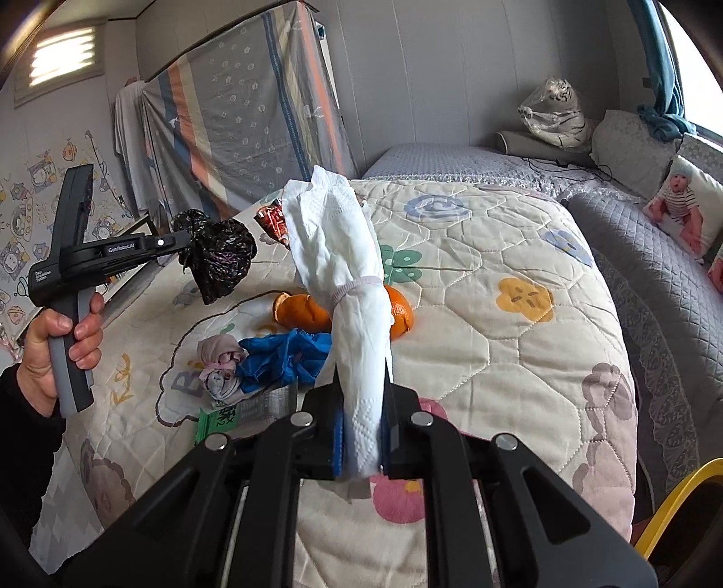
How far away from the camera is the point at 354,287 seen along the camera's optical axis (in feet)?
0.389

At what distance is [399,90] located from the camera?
5.120 ft

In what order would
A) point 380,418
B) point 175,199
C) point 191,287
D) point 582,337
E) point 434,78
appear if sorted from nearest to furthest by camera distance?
1. point 380,418
2. point 582,337
3. point 191,287
4. point 434,78
5. point 175,199

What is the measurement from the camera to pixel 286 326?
10.43 inches

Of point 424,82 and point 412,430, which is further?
point 424,82

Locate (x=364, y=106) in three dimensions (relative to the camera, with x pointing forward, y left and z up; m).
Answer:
(1.681, -0.023, 1.361)

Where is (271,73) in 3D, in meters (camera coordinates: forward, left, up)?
(1.193, 0.534, 1.300)

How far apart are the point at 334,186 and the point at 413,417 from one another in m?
0.135

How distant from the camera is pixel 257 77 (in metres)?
1.211

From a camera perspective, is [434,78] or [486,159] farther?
[434,78]

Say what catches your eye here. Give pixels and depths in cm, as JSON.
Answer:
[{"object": "pinkish rag", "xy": [221, 367], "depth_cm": 20.5}, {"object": "blue glove", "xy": [279, 362], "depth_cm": 19.8}, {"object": "green-and-silver packet", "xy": [243, 416], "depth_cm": 16.7}, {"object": "rolled white tissue wad", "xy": [343, 272], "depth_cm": 12.6}, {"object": "cartoon quilt", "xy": [497, 362], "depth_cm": 19.0}]

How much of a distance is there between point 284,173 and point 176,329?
155.6 centimetres

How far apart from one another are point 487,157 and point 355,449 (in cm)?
167.0

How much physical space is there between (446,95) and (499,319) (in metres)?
1.967

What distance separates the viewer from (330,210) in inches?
5.86

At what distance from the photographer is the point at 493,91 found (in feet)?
4.580

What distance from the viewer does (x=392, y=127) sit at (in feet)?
5.759

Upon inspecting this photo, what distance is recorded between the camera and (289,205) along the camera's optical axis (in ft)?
0.485
